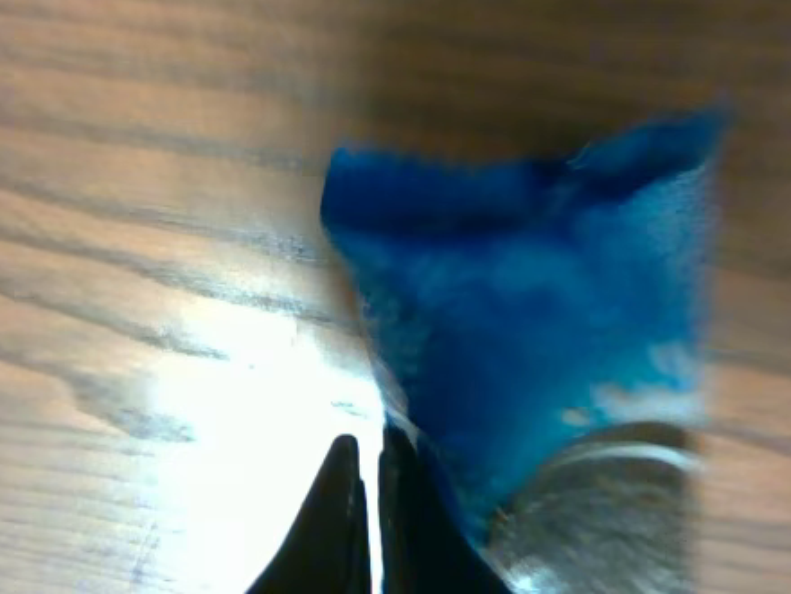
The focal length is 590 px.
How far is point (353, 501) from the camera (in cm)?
7.3
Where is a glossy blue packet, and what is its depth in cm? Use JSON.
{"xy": [525, 261], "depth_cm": 10.3}
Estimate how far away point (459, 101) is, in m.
0.101
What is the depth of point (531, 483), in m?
0.114
